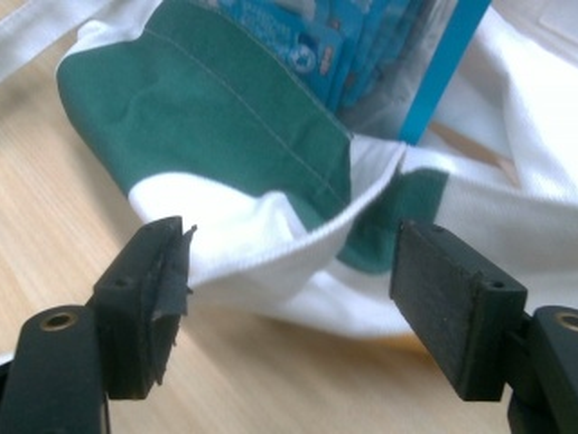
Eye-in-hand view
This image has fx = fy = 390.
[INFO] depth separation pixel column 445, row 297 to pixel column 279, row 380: 0.080 meters.
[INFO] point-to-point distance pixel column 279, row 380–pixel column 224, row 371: 0.023 meters.
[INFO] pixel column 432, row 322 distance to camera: 0.085 meters.
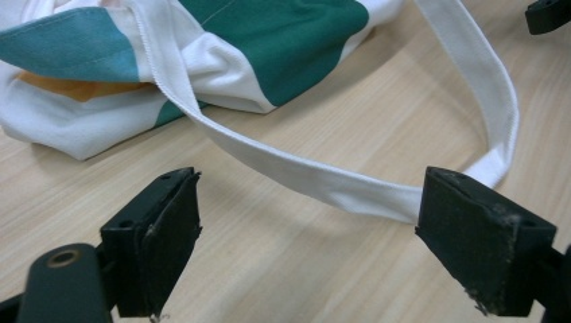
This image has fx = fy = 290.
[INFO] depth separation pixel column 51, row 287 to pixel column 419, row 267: 0.088 meters.
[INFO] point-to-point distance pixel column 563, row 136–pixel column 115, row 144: 0.298 meters.
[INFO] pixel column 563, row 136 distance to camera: 0.201 meters.
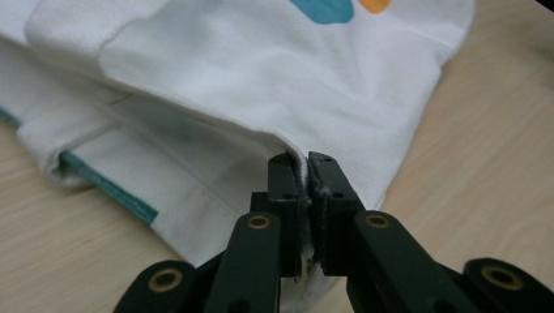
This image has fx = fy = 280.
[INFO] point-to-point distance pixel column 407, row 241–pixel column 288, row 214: 0.030 meters.
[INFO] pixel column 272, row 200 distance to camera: 0.077 meters.
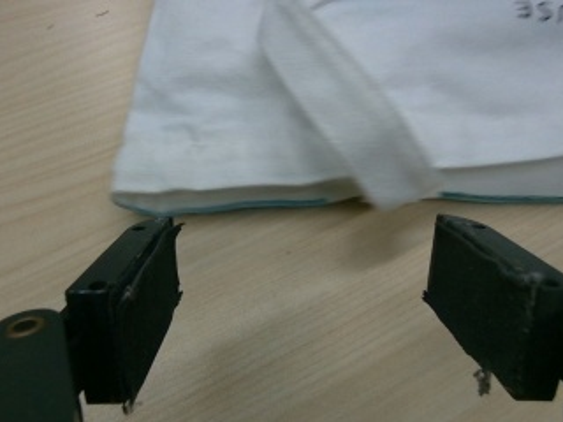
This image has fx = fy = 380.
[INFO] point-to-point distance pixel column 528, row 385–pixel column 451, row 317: 0.022 meters.
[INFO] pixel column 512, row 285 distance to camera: 0.064 meters.
